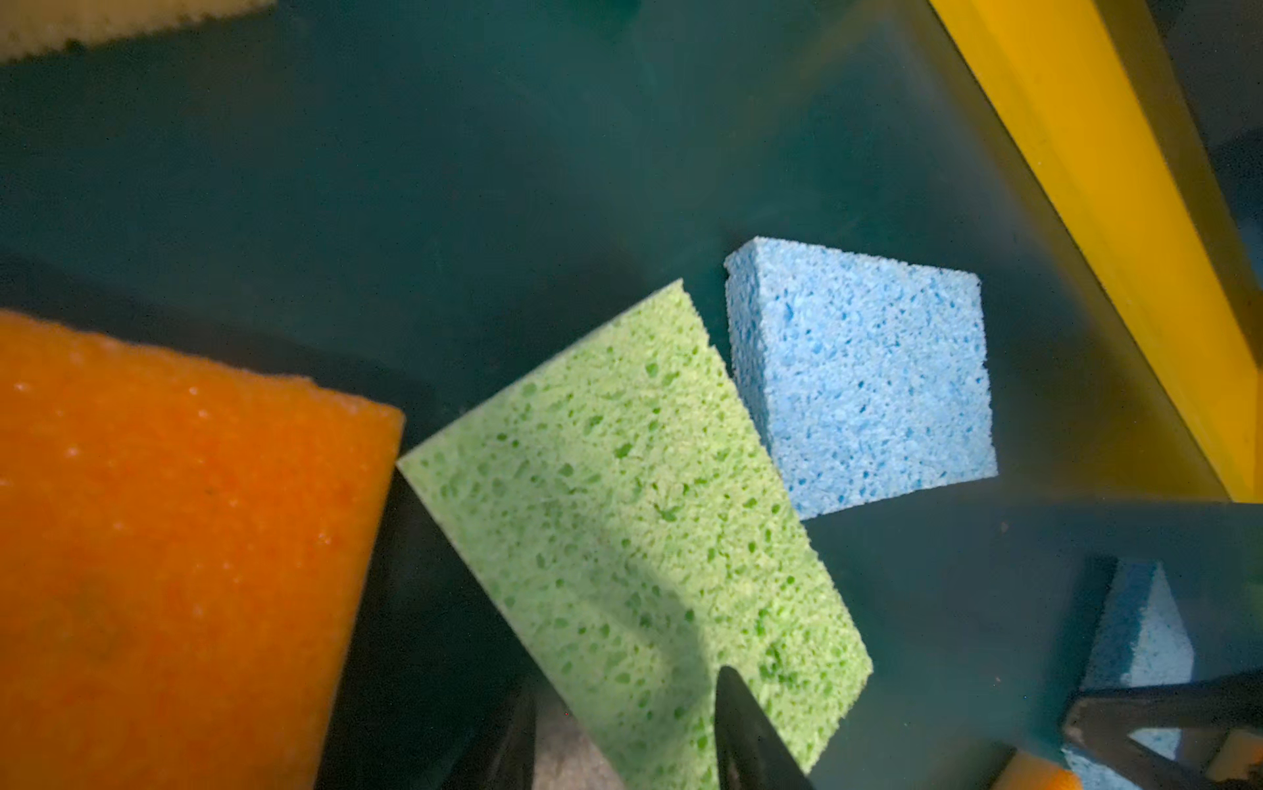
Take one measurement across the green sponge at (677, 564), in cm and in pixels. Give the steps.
Physical size ~ 6.7 cm
Opposite edges: (534, 657), (786, 494)
Apparent size = sqrt((786 - 534)**2 + (657 - 494)**2) = 300 px
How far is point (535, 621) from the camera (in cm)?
8.1
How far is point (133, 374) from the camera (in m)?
0.064
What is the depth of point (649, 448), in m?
0.093
